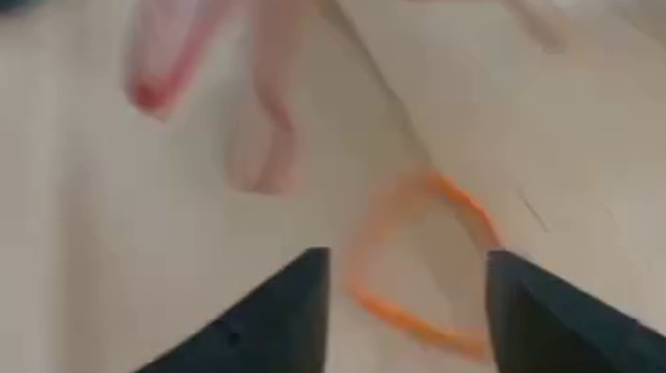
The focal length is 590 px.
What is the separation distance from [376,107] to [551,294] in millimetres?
165

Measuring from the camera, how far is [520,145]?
214 millimetres

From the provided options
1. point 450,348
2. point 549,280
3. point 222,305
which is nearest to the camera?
point 549,280

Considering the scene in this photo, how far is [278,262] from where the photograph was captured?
196 millimetres

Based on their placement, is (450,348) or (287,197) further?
(287,197)

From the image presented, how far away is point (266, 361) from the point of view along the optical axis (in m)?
0.065

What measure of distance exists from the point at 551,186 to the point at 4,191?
20.9 cm

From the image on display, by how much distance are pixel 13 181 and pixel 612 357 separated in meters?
0.239

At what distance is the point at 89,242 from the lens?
0.702 feet

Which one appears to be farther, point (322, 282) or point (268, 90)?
point (268, 90)

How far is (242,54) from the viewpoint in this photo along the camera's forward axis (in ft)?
0.907

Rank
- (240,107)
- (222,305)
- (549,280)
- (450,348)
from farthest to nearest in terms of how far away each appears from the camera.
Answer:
1. (240,107)
2. (222,305)
3. (450,348)
4. (549,280)

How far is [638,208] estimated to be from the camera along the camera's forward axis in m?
0.188

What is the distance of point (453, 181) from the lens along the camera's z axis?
0.207 meters

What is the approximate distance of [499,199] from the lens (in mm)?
199

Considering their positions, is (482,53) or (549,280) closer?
(549,280)

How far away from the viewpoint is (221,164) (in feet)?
0.755

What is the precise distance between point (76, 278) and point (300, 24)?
6.15 inches

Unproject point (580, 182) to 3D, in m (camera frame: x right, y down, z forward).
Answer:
(0.086, -0.001, 0.198)

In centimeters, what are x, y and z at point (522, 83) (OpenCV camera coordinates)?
(7.8, -4.2, 23.6)

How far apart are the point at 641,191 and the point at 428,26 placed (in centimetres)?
12.6

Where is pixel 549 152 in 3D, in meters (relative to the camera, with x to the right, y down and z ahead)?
(0.079, -0.013, 0.210)

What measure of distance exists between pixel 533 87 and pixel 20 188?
0.210 m
